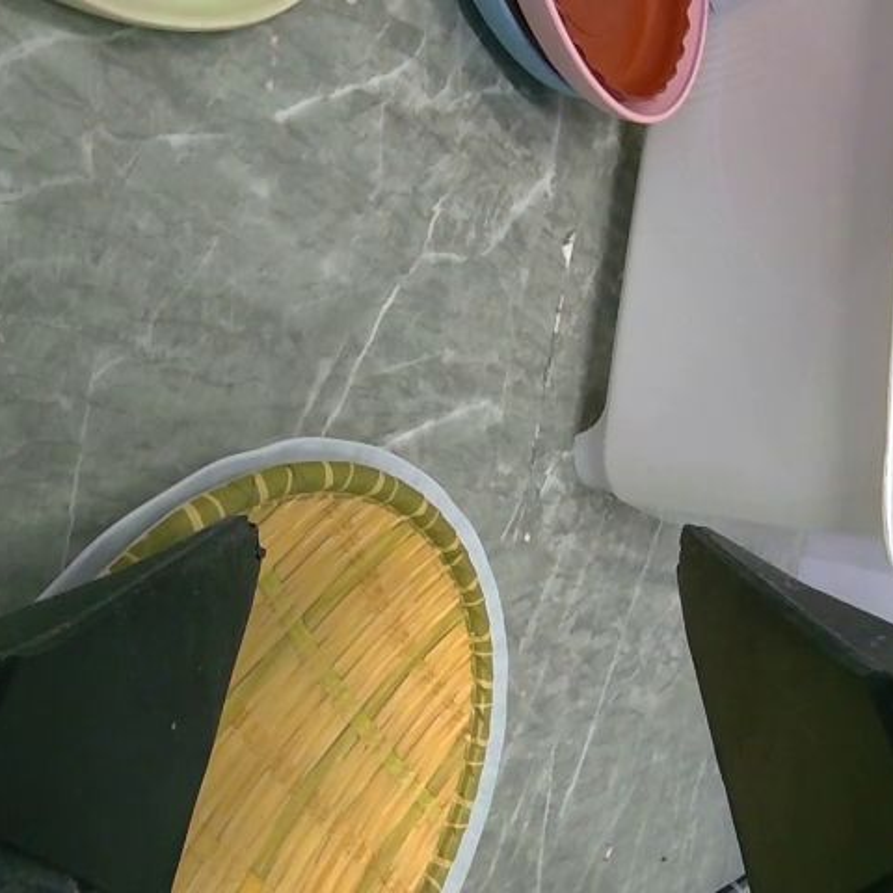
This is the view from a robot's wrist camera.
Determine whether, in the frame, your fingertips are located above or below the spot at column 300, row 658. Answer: Above.
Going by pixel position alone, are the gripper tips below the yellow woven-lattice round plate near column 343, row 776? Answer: Nope.
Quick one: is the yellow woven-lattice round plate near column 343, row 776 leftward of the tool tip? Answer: Yep.
